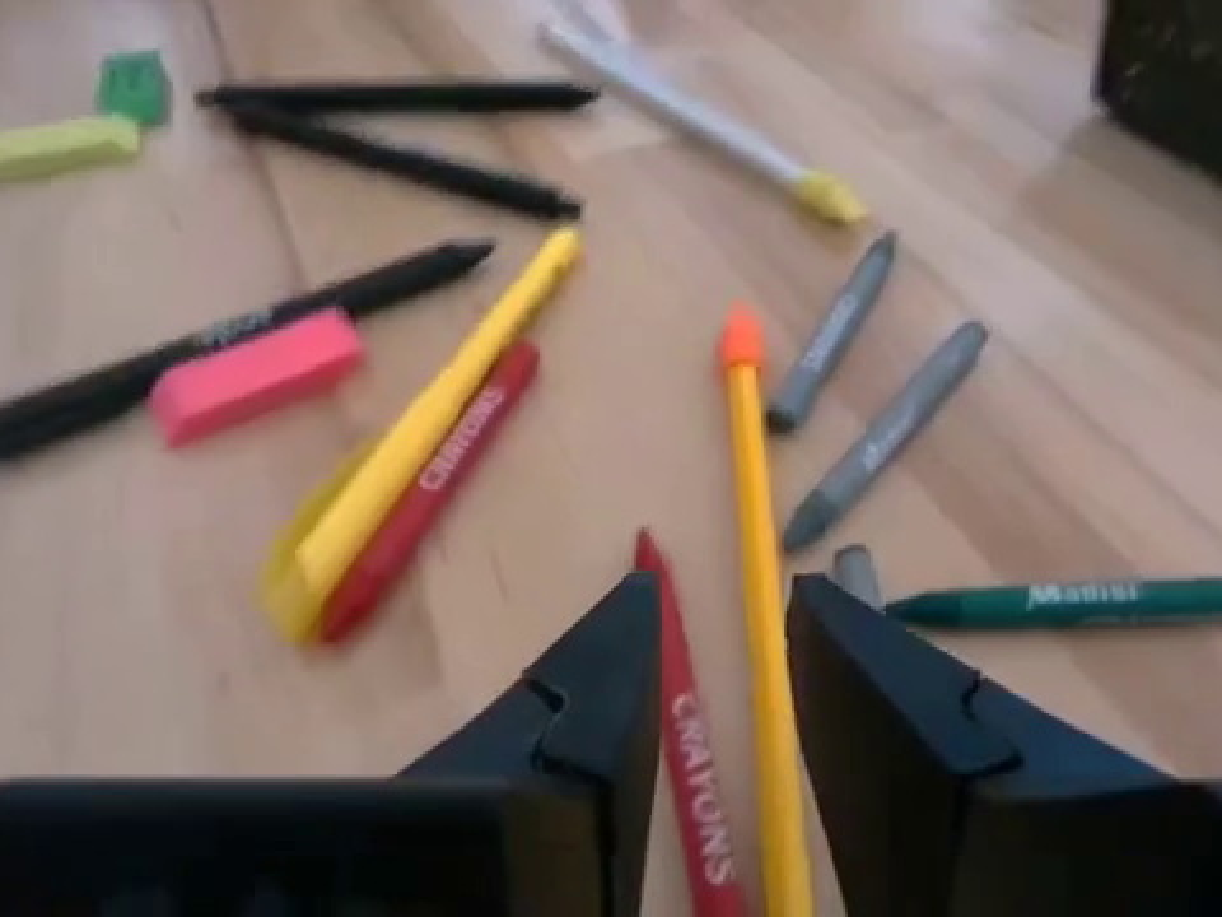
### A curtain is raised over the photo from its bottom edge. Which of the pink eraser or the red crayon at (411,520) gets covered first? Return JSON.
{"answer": "the red crayon"}

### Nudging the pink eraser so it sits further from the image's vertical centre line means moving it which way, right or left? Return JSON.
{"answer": "left"}

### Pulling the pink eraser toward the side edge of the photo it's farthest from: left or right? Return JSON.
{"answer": "right"}

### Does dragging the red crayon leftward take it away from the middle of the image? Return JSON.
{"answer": "yes"}

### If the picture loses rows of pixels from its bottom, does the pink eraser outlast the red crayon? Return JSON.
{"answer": "yes"}

